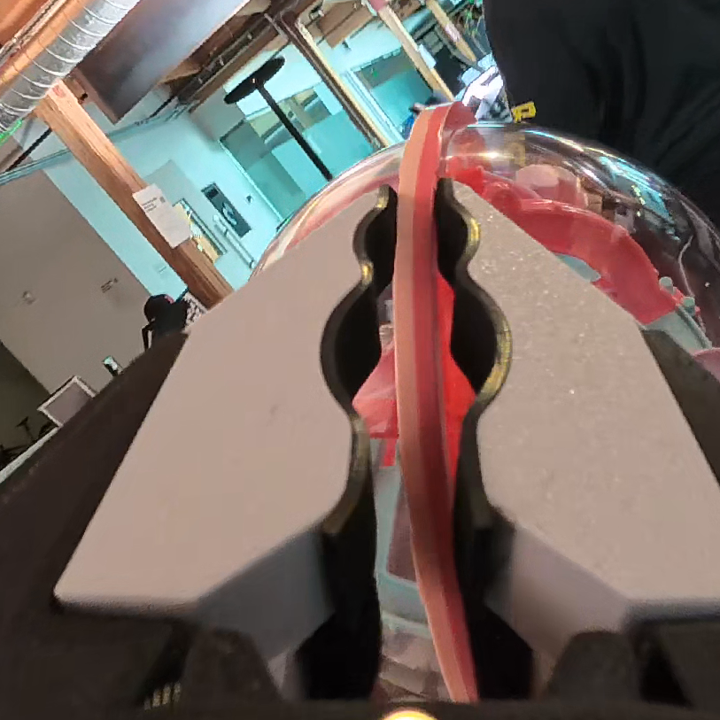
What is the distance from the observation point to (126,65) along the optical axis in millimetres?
4616

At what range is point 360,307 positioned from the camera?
10.2 centimetres

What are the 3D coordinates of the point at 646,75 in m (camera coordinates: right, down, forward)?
(0.441, -0.441, 1.014)

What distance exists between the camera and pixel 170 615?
6.7 centimetres

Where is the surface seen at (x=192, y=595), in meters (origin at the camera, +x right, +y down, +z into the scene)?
(-0.014, 0.020, 0.068)

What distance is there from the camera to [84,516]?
2.97 inches

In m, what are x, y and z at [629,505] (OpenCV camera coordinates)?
(0.027, 0.014, 0.072)

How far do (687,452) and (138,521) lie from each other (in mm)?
57

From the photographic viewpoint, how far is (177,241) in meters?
4.866

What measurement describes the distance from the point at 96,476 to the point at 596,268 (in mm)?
117

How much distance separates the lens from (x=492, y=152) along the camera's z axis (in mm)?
165

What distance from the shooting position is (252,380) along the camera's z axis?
89mm

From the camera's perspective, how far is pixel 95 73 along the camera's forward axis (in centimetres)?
475.1

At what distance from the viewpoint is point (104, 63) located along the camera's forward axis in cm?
467.8
